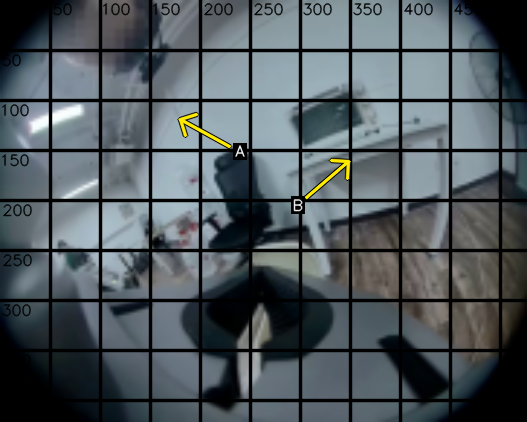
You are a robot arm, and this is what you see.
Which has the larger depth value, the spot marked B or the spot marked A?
The spot marked A is the farther one.
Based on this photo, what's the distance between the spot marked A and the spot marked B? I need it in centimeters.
The distance is about 199cm.
